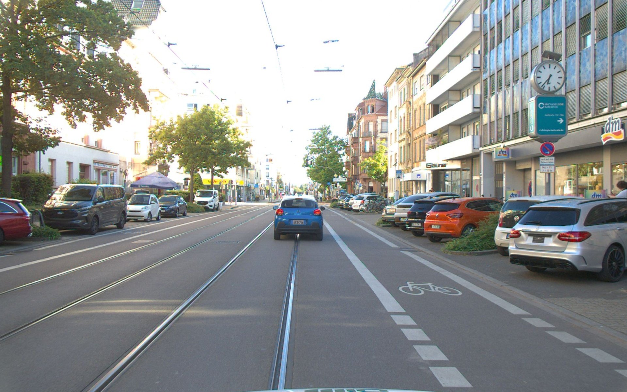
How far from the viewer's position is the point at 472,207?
16.9 metres

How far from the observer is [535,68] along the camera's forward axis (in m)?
16.1

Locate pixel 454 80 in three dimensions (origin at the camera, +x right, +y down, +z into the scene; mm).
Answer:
(10736, -8464, 41552)

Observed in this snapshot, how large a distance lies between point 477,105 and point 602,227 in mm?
29462

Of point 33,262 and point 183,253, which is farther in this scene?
point 183,253

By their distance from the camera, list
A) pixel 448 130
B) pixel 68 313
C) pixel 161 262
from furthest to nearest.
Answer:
1. pixel 448 130
2. pixel 161 262
3. pixel 68 313

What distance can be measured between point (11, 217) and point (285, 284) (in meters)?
11.3

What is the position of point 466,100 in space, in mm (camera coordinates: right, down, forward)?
(10834, -6431, 38635)

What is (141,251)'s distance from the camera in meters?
14.3

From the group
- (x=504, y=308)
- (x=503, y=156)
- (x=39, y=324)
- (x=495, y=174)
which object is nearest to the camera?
(x=39, y=324)

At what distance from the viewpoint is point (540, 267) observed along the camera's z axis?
35.6ft

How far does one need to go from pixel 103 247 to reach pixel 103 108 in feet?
21.5

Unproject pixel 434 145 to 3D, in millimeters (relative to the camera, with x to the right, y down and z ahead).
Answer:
(10646, -4131, 48318)

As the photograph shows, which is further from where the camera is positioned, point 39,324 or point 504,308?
point 504,308

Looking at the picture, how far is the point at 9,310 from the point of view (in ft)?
23.1

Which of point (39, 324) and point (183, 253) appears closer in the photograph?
point (39, 324)

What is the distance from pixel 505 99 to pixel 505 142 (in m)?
2.55

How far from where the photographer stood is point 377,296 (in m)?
8.10

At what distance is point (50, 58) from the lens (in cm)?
1552

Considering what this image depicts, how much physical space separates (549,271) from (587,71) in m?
15.8

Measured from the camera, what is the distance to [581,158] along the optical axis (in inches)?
981

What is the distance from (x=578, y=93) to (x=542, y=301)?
746 inches

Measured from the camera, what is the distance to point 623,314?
6957 millimetres
